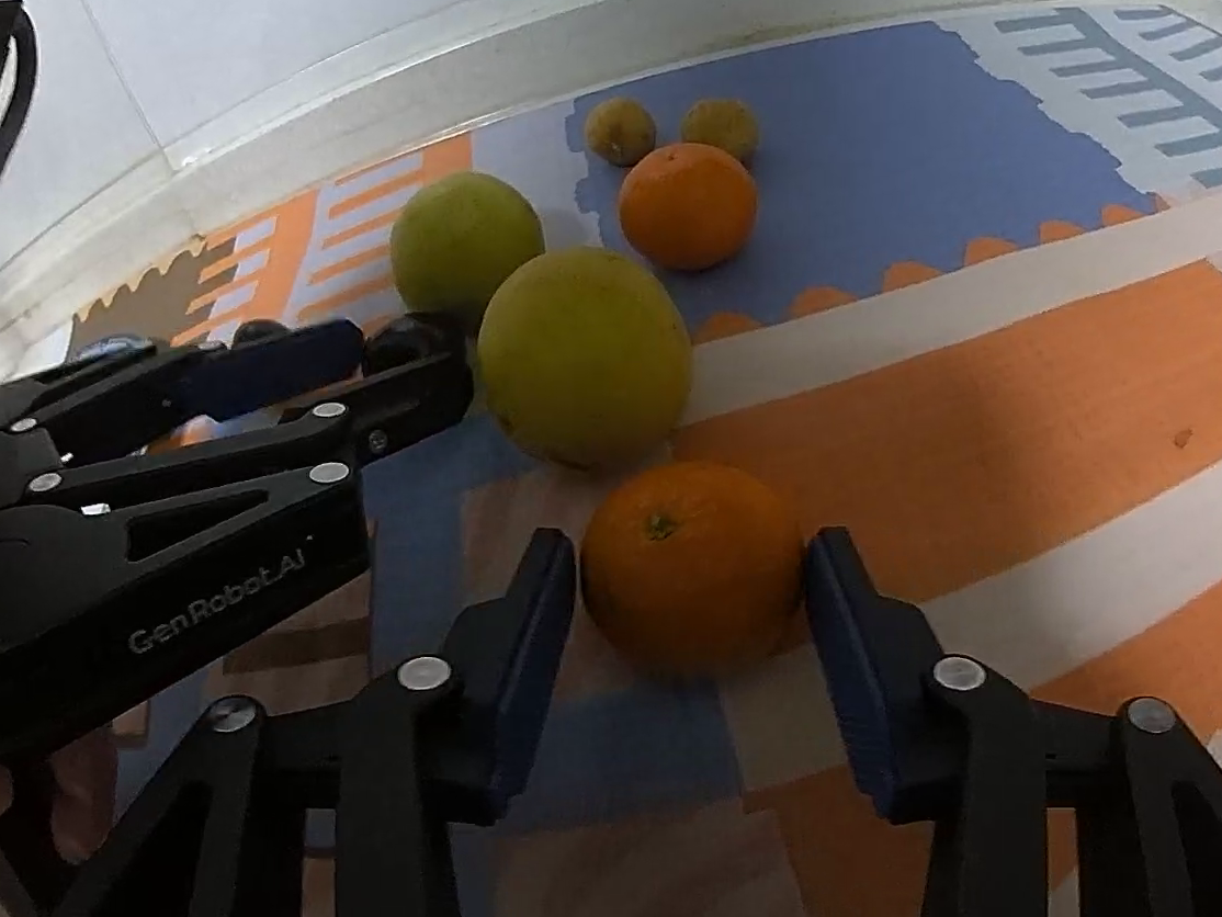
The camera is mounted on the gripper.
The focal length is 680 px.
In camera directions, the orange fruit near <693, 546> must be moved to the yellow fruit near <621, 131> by 3 cm left, 12 cm up and 13 cm forward.
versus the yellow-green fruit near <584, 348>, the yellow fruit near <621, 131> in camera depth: farther
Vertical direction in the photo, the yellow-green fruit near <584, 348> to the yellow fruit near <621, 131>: up.
